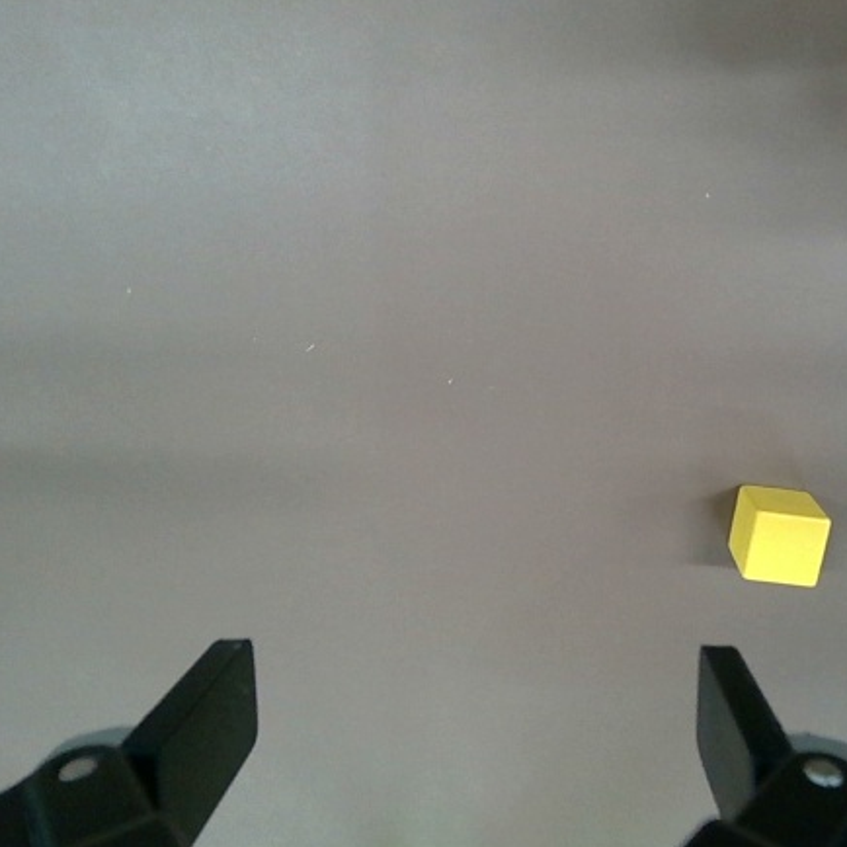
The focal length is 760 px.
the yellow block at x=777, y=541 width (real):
6.0 cm
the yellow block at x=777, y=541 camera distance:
49.2 cm
